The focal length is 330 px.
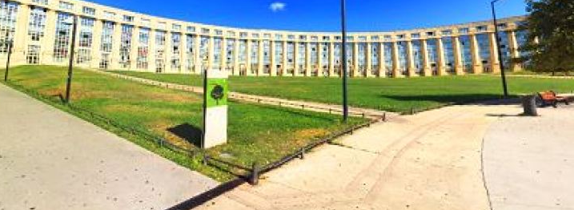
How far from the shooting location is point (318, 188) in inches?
229

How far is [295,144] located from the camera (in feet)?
29.8

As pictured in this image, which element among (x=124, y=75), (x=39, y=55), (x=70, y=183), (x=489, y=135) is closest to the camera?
(x=70, y=183)

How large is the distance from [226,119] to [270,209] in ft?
14.6

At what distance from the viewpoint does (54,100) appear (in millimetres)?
17062

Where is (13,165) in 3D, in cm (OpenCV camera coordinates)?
(-546, 120, 614)

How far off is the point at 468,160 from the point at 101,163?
8.13 meters

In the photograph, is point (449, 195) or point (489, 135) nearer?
point (449, 195)

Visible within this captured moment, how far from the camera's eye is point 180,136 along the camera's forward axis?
947 cm

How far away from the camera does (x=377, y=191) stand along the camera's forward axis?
582 cm

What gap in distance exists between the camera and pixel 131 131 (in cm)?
955

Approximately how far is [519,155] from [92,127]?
12.1m

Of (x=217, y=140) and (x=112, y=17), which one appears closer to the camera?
(x=217, y=140)

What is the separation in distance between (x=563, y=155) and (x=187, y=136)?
30.8ft

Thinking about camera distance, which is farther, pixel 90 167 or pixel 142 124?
pixel 142 124

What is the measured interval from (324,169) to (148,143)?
4.80m

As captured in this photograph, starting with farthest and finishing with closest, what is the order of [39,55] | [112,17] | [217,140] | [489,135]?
[112,17] → [39,55] → [489,135] → [217,140]

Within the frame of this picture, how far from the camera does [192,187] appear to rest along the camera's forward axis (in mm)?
5598

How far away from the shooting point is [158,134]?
31.4 feet

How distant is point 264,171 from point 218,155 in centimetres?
164

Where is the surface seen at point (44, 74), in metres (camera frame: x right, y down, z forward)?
(-27.65, -3.41, 34.99)

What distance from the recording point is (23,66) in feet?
179

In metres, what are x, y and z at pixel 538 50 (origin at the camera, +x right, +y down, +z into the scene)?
(15.00, -3.29, 20.63)
